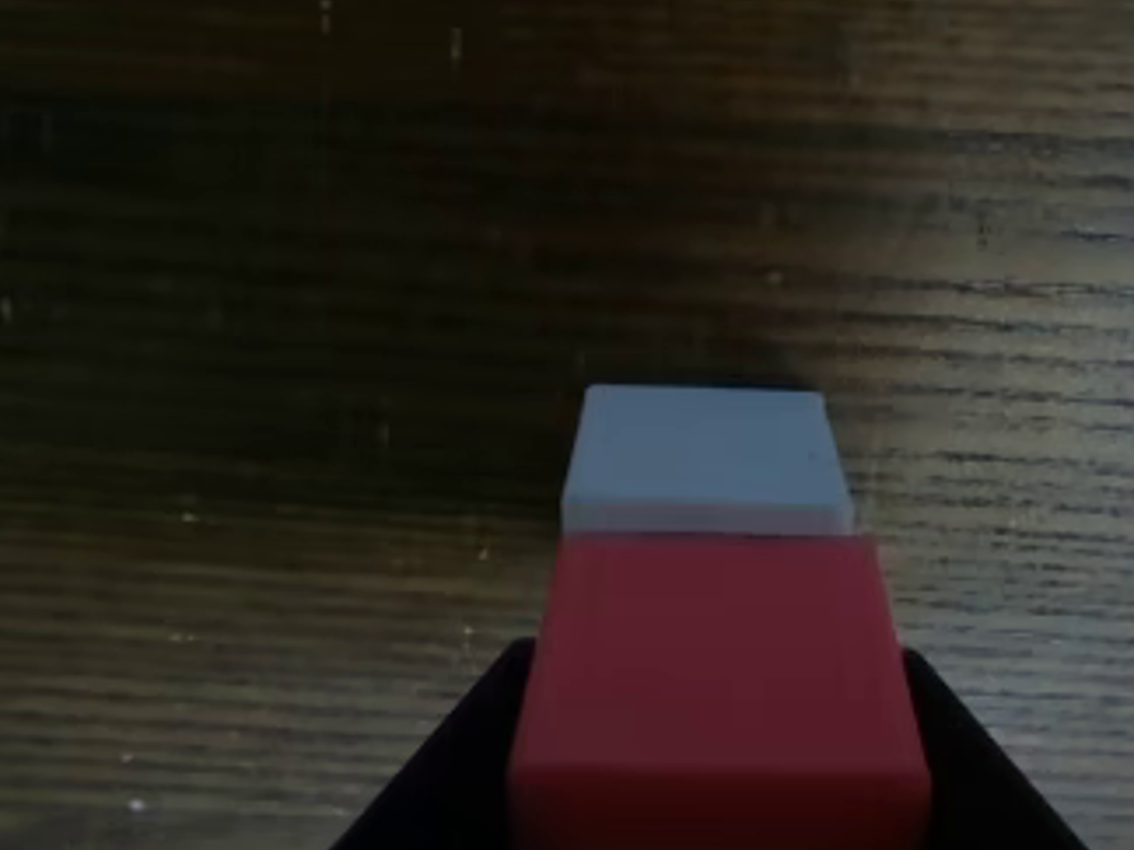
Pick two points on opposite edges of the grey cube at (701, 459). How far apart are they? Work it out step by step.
Actual size ≈ 2.4 cm
Opposite edges: (572, 459), (838, 459)
Apparent size = 838 − 572 = 266 px
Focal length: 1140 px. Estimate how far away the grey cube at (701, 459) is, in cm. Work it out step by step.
Distance = focal length × actual size ÷ apparent size = 1140 × 2.4 ÷ 266 = 10.3 cm
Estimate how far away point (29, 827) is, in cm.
14.0
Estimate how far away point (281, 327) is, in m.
0.122
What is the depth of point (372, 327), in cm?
12.2
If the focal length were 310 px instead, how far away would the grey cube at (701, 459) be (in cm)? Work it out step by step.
Distance = focal length × actual size ÷ apparent size = 310 × 2.4 ÷ 266 = 2.8 cm
